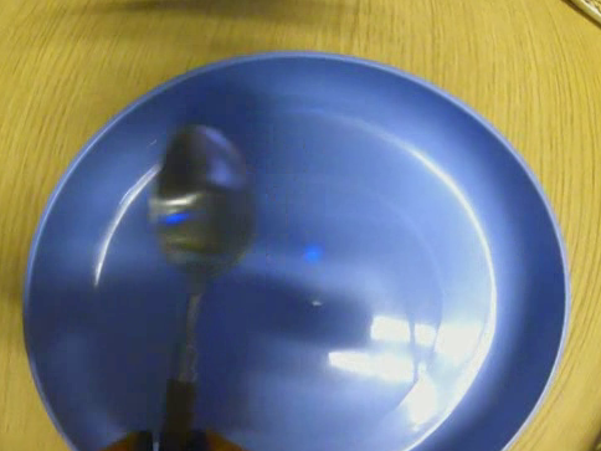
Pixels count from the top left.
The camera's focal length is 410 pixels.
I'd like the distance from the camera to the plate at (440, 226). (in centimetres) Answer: around 15.7cm
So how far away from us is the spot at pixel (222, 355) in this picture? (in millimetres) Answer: around 151mm
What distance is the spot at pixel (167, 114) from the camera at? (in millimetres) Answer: around 138mm
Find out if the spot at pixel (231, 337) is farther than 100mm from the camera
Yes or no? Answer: yes
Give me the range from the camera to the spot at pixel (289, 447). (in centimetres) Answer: around 14.8cm
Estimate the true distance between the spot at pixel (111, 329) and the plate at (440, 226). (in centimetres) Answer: around 14.0cm
